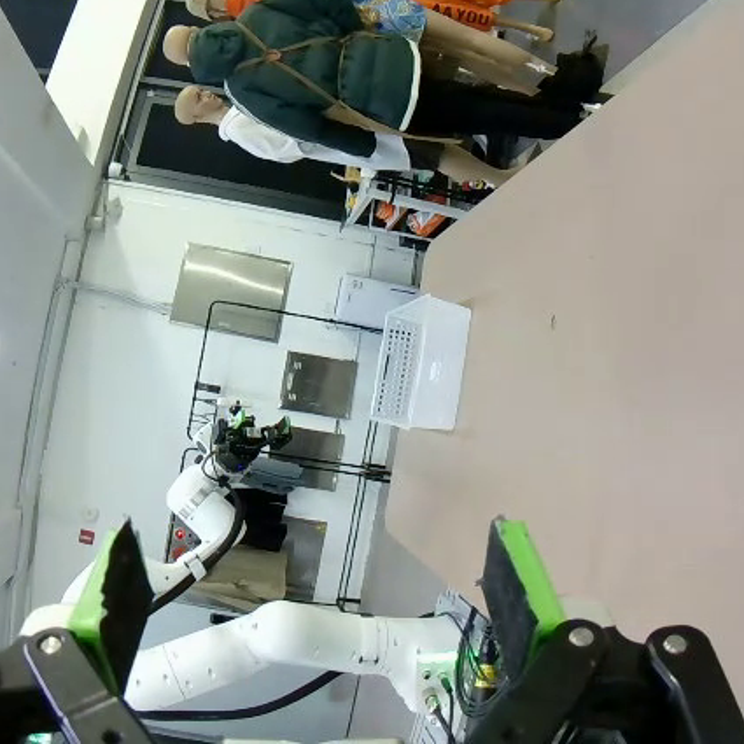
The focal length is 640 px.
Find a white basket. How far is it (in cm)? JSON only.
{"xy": [419, 375], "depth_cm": 93.0}
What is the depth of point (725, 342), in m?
0.40
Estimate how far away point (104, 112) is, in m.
3.79
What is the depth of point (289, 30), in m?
1.97
